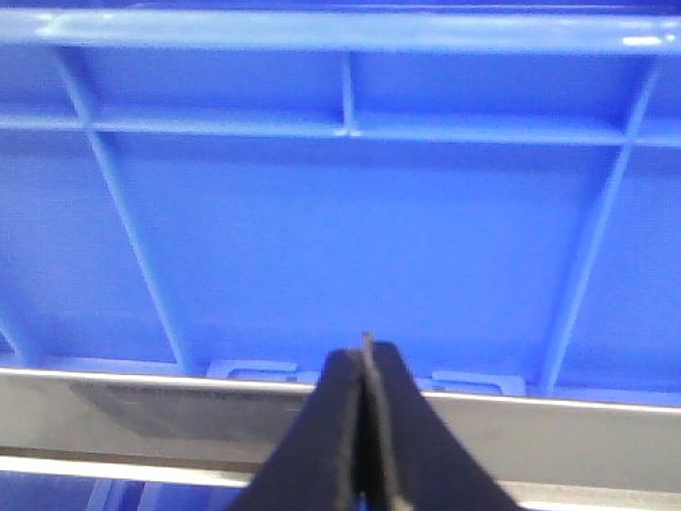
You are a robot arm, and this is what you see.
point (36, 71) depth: 0.174 m
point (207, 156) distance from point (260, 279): 0.057 m
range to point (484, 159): 0.184 m
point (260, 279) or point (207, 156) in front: point (207, 156)
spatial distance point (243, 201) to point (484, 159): 0.075 m
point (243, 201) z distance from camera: 0.208 m
